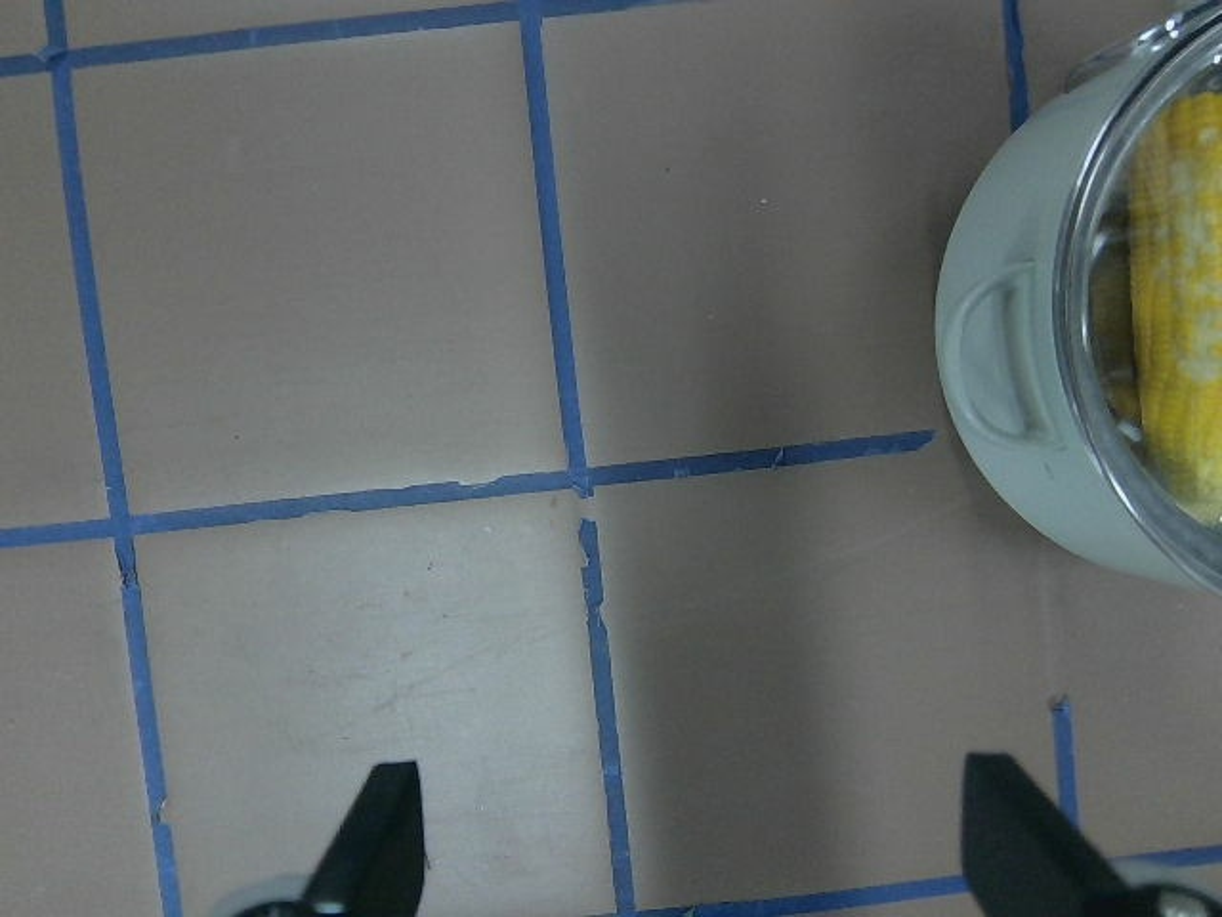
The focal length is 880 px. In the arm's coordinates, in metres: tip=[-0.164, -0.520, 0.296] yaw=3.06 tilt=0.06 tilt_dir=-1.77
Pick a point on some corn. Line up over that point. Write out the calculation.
Corn: at (1177, 163)
Where the gripper would land: (637, 543)
Offset right in the image ≈ 0.224 m
Offset up in the image ≈ 0.169 m
Image right, in the arm's axes = (cos(yaw), sin(yaw)) = (cos(3.06), sin(3.06)) = (-0.997, 0.082)
Image up, in the arm's axes = (-sin(yaw), cos(yaw)) = (-0.082, -0.997)
Move = offset right * image right + offset up * image up = 0.224 * (-0.997, 0.082) + 0.169 * (-0.082, -0.997) = (-0.237, -0.150) m
New position = tip + move = (-0.164, -0.520) + (-0.237, -0.150) = (-0.401, -0.670) m
Length of the move = sqrt((-0.237)^2 + (-0.150)^2) = 0.280 m
Lined up before the move (within 0.02 m)? 0.280 >= 0.02, so no
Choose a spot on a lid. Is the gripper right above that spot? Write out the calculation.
Lid: at (1138, 272)
Where the gripper would land: (637, 543)
Offset right in the image ≈ 0.219 m
Offset up in the image ≈ 0.126 m
Image right, in the arm's axes = (cos(yaw), sin(yaw)) = (cos(3.06), sin(3.06)) = (-0.997, 0.082)
Image up, in the arm's axes = (-sin(yaw), cos(yaw)) = (-0.082, -0.997)
Move = offset right * image right + offset up * image up = 0.219 * (-0.997, 0.082) + 0.126 * (-0.082, -0.997) = (-0.229, -0.108) m
New position = tip + move = (-0.164, -0.520) + (-0.229, -0.108) = (-0.393, -0.628) m
Length of the move = sqrt((-0.229)^2 + (-0.108)^2) = 0.253 m
Lined up (within 0.02 m)? 0.253 >= 0.02, so no
